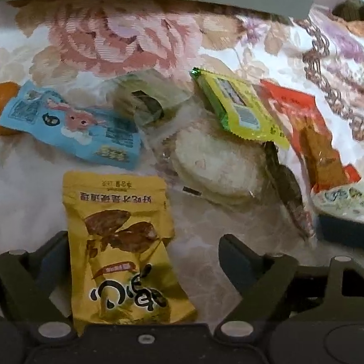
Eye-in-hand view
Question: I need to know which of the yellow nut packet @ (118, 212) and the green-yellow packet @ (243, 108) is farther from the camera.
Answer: I think the green-yellow packet.

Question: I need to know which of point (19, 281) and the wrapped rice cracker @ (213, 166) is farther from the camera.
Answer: I think the wrapped rice cracker @ (213, 166).

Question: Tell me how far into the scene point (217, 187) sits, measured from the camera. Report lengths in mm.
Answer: I'd estimate 194 millimetres.

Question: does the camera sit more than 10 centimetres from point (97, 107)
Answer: yes

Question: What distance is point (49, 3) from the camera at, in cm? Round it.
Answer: Its depth is about 22 centimetres.

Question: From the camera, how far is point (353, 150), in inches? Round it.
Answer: I'd say 12 inches.

